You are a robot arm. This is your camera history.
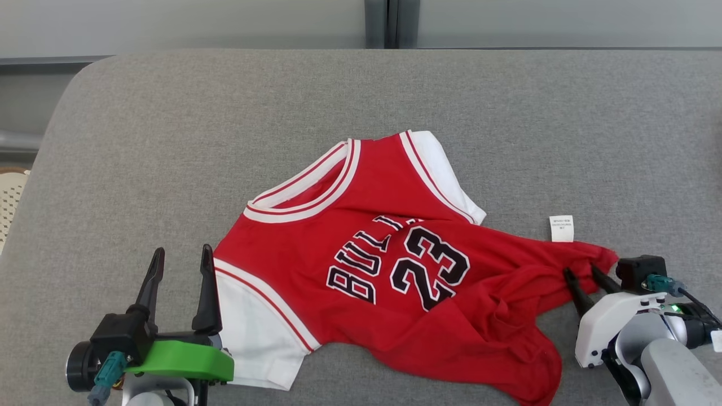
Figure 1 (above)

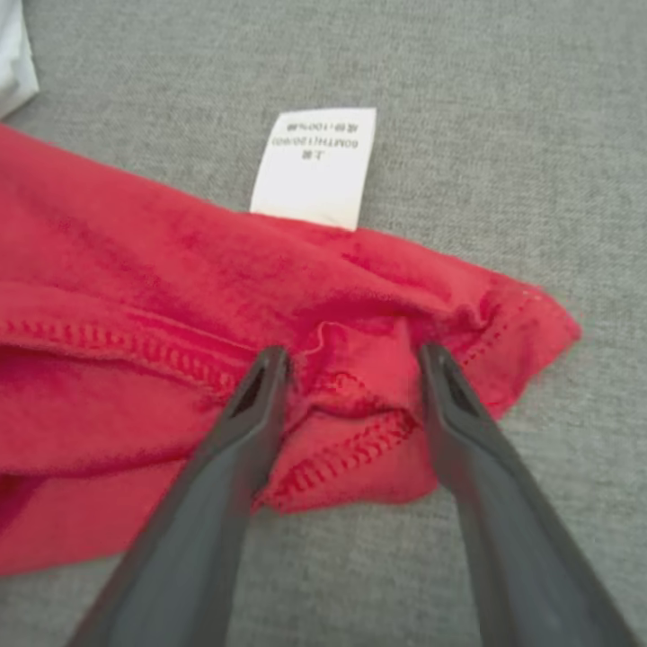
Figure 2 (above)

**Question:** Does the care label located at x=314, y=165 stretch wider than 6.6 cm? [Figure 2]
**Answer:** no

